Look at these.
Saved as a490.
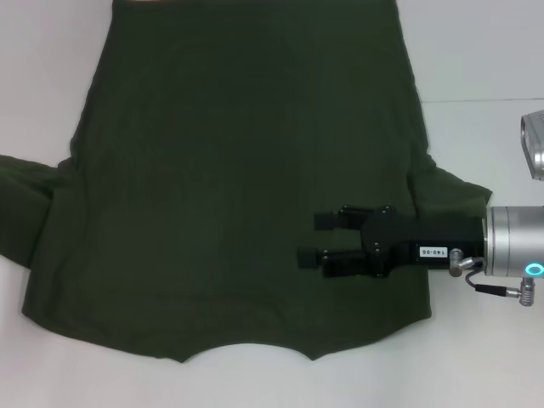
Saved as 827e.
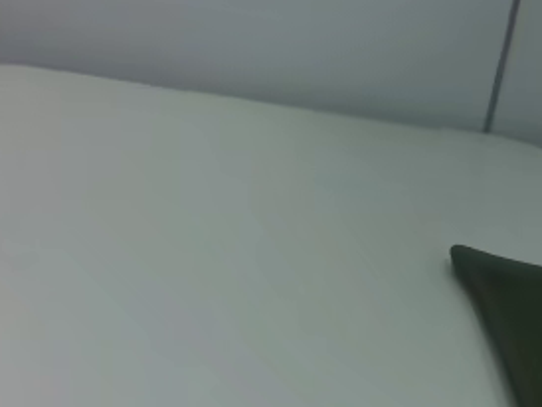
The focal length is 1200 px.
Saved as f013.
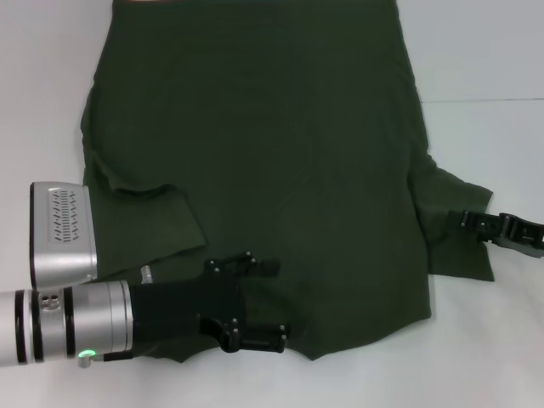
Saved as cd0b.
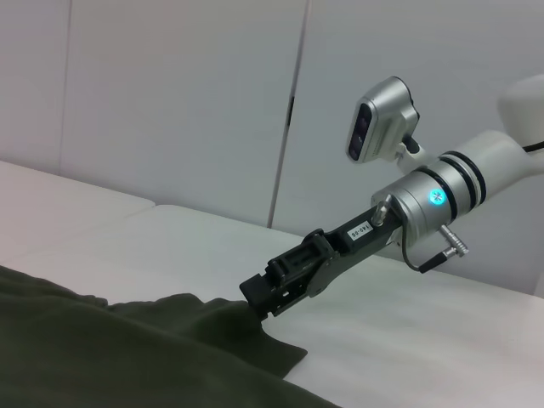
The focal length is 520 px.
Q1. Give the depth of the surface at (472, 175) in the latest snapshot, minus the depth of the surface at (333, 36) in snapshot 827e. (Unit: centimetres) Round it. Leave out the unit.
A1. -46

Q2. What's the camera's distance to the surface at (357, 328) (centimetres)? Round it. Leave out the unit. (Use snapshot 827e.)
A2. 56

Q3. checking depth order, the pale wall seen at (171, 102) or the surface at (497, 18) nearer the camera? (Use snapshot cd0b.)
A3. surface at (497, 18)

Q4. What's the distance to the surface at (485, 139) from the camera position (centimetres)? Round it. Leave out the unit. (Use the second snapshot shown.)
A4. 92

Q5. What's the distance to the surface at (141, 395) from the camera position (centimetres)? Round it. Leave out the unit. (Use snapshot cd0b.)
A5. 35

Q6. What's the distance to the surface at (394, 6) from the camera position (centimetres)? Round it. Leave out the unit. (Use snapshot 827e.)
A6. 91

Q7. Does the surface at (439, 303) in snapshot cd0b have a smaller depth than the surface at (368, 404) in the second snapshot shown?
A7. No.

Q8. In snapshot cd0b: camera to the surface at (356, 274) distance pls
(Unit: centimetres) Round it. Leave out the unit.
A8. 66

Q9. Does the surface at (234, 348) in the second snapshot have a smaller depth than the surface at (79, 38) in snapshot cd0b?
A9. Yes.

